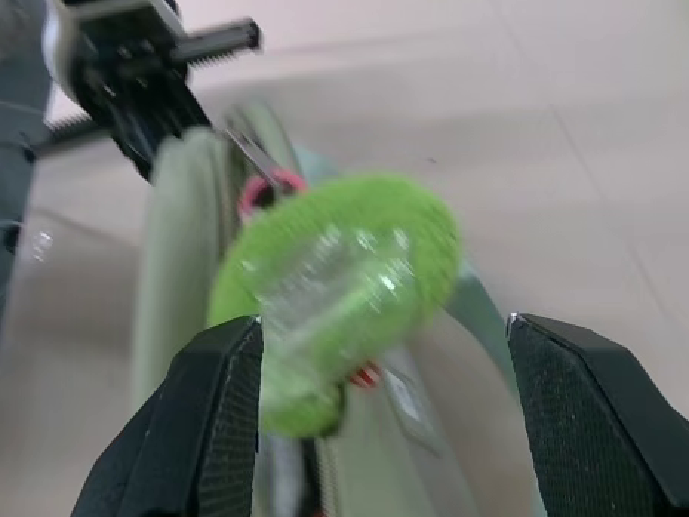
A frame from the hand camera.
point-to-point distance pixel (671,320)–the keychain located at (338,286) (mm):
228
the keychain located at (338,286) distance from lens (mm):
140
pixel (671,320) camera range (mm):
294
pixel (343,245) vs pixel (68,52) nearer:
pixel (343,245)
pixel (68,221) depth (mm):
411
camera depth of pixel (417,274) (mm):
134
line length pixel (343,245) to pixel (463,5) (mm):
408
